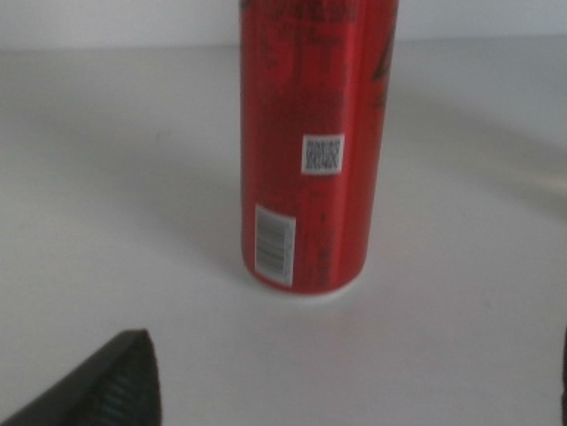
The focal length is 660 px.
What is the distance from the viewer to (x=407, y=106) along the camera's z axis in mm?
438

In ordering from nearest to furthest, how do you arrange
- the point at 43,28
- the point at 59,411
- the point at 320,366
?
the point at 59,411 < the point at 320,366 < the point at 43,28

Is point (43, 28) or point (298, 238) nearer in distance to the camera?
point (298, 238)

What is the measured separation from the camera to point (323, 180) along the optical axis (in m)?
0.242

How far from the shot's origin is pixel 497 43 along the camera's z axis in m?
0.536

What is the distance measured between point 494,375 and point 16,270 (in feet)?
0.663

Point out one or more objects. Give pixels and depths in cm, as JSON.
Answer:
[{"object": "red can", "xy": [312, 109], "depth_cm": 22.3}]

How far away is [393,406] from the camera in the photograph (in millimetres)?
243

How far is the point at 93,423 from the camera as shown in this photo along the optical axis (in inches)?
3.68

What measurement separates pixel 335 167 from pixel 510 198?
15.9 centimetres

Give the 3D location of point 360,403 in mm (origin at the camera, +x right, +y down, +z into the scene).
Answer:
(28, 70, 244)

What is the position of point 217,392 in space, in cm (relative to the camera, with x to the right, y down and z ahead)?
(-2.4, 6.5, 24.7)

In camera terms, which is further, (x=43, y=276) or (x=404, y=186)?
(x=404, y=186)

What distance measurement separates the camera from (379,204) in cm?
34.6

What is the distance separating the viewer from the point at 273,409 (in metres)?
0.241

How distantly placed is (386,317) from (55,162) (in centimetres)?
19.7

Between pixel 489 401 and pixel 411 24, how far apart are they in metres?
0.358

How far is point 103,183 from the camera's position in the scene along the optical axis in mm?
351
